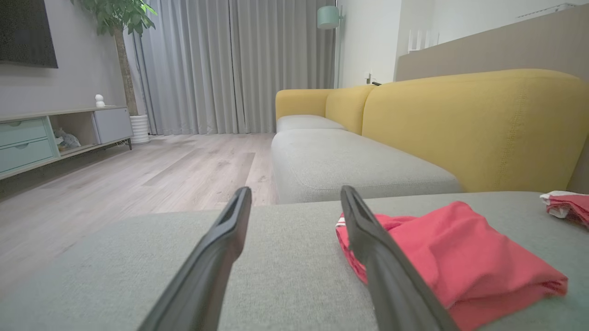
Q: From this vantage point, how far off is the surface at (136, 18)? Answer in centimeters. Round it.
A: 234
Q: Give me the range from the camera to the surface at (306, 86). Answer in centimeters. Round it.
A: 343
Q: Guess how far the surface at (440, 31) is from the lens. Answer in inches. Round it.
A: 62
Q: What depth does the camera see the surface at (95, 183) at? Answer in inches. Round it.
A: 61
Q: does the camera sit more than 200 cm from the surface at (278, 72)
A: Yes
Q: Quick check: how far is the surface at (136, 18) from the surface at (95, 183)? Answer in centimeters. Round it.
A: 195
